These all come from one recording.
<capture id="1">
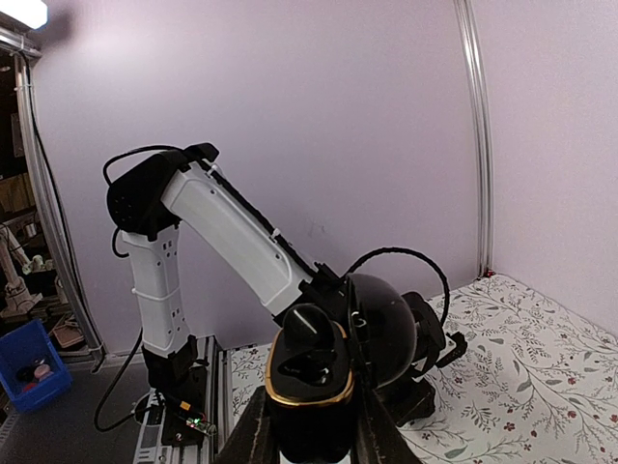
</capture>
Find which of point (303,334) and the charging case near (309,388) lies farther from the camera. Point (303,334)
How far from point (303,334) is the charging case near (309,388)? 2.2 centimeters
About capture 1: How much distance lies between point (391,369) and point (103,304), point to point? 75.1 centimeters
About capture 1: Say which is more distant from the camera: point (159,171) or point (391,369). Point (159,171)
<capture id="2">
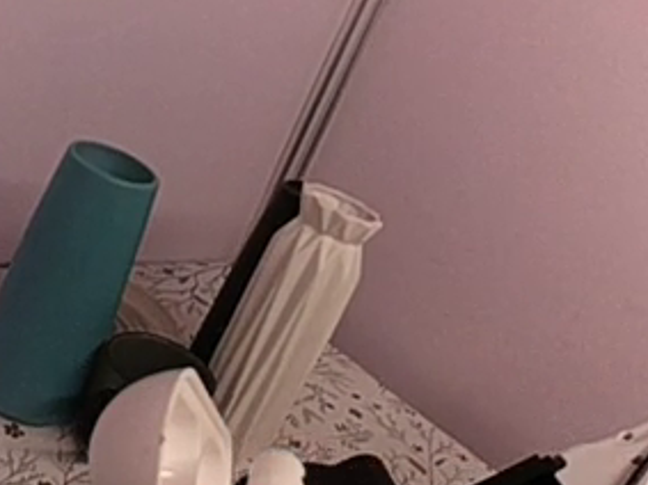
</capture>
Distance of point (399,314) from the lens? 99.2 centimeters
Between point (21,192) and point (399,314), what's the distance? 49.1 centimeters
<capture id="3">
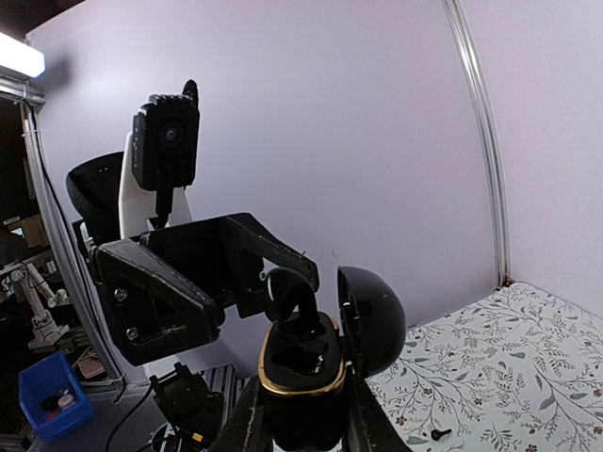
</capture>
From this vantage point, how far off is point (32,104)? 50.5 centimeters
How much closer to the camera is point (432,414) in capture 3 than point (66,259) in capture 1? 17.6 centimeters
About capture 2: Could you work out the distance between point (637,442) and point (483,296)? 58.4 centimeters
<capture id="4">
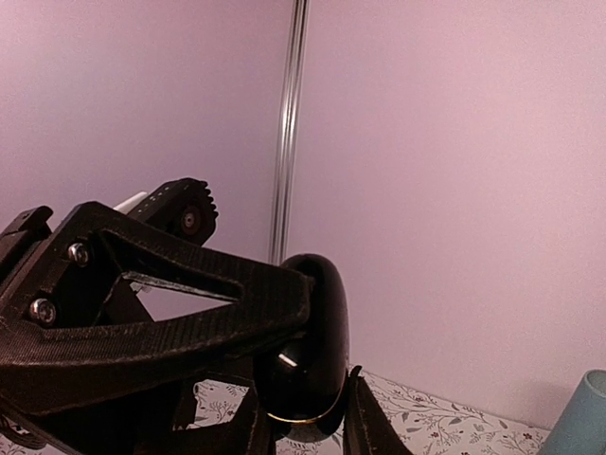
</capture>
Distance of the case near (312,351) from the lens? 6.9 centimeters
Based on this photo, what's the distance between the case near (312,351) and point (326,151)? 68.7 centimeters
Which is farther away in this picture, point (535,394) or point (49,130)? Point (535,394)
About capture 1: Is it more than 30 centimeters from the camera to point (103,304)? Yes
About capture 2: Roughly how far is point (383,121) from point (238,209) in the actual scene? 22.5 centimeters
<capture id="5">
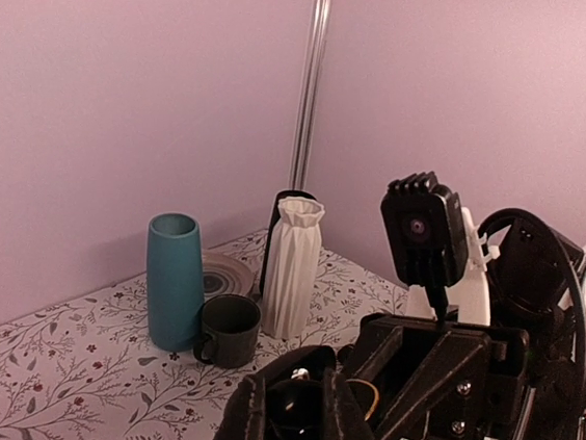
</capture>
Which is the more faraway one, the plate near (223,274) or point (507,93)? The plate near (223,274)
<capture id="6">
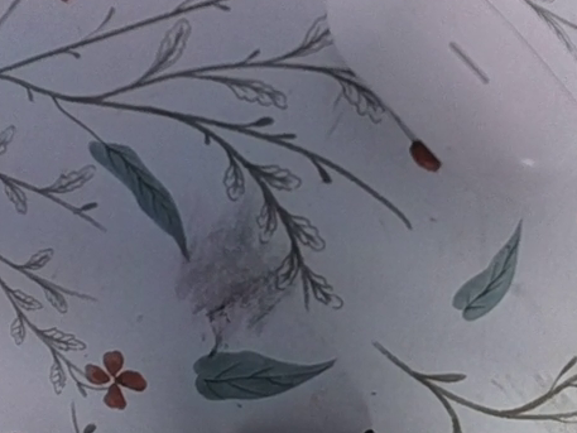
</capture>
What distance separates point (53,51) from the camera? 9.4 centimeters
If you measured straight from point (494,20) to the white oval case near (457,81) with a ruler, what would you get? 1.6 centimeters
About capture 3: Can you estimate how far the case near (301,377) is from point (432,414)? 46.8 centimeters
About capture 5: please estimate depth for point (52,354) 45.7 centimeters
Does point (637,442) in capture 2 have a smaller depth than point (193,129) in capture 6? No
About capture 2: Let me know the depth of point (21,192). 74.5 centimeters
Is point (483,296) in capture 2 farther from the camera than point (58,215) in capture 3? Yes
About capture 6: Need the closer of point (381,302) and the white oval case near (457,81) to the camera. The white oval case near (457,81)
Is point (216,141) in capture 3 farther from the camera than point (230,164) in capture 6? Yes
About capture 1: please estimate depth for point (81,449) 38.1 centimeters
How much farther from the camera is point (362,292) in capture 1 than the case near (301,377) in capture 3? 2.7 centimeters
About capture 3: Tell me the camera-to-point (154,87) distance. 56.6 centimeters
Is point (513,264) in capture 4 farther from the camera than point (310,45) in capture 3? No
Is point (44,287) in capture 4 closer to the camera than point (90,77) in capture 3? Yes
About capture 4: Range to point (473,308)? 52.6 centimeters
